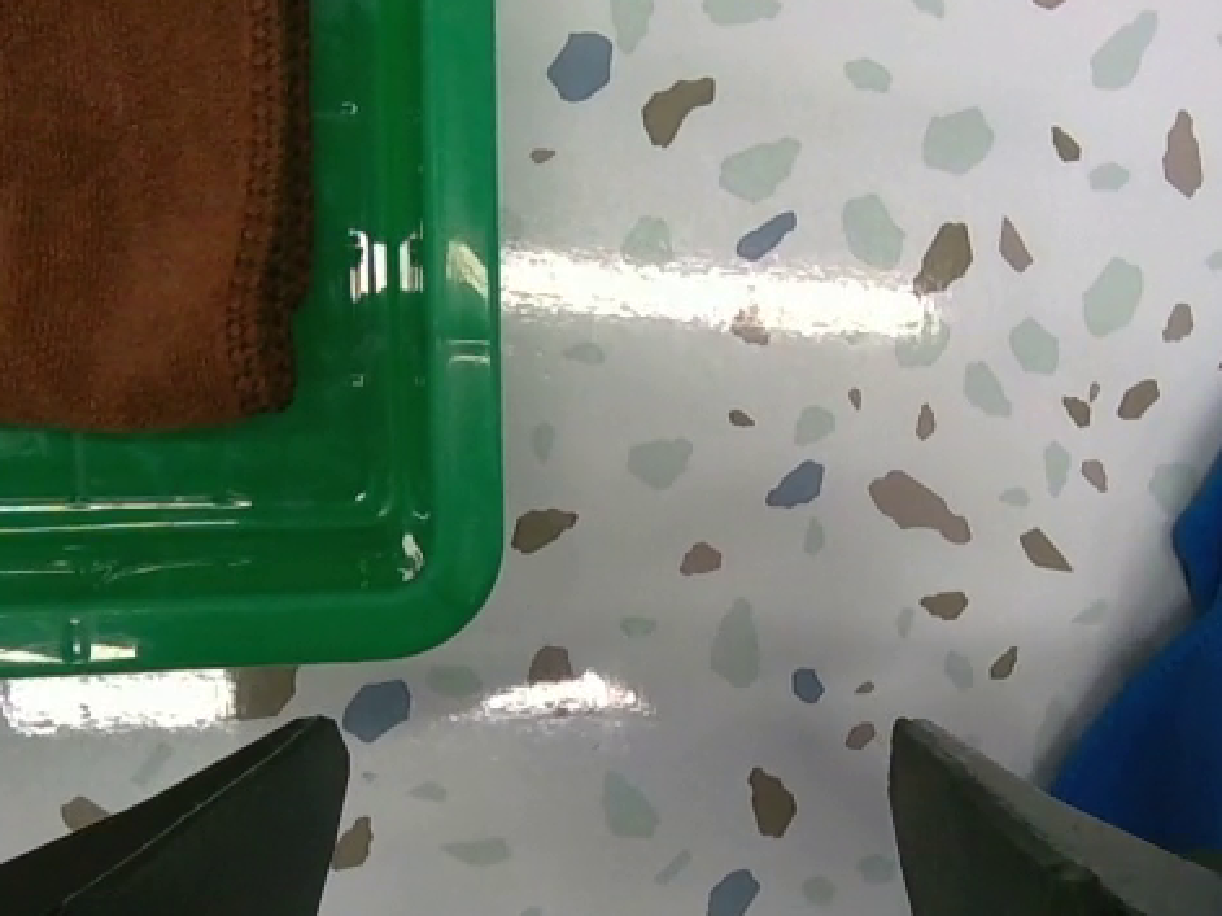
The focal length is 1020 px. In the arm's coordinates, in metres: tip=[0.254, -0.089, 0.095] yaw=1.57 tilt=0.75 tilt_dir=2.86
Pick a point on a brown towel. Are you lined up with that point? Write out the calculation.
Brown towel: pixel (66, 123)
Spot straight below the gripper: (533, 634)
Offset right in the picture ≈ -0.084 m
Offset up in the picture ≈ 0.097 m
Picture right, in the arm's axes = (cos(yaw), sin(yaw)) = (cos(1.57), sin(1.57)) = (0.001, 1.000)
Picture up, in the arm's axes = (-sin(yaw), cos(yaw)) = (-1.000, 0.001)
Move = offset right × picture right + offset up × picture up = -0.084 × (0.001, 1.000) + 0.097 × (-1.000, 0.001) = (-0.097, -0.084) m
Goal = tip + move = (0.254, -0.089) + (-0.097, -0.084) = (0.157, -0.173) m
Length of the move = √((-0.097)² + (-0.084)²) = 0.128 m
Lined up (within 0.02 m)? 0.128 ≥ 0.02, so no
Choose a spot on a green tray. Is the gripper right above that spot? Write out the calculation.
Green tray: pixel (325, 530)
Spot straight below the gripper: (533, 634)
Offset right in the picture ≈ -0.044 m
Offset up in the picture ≈ 0.025 m
Picture right, in the arm's axes = (cos(yaw), sin(yaw)) = (cos(1.57), sin(1.57)) = (0.001, 1.000)
Picture up, in the arm's axes = (-sin(yaw), cos(yaw)) = (-1.000, 0.001)
Move = offset right × picture right + offset up × picture up = -0.044 × (0.001, 1.000) + 0.025 × (-1.000, 0.001) = (-0.025, -0.044) m
Goal = tip + move = (0.254, -0.089) + (-0.025, -0.044) = (0.229, -0.133) m
Length of the move = √((-0.025)² + (-0.044)²) = 0.051 m
Lined up (within 0.02 m)? 0.051 ≥ 0.02, so no
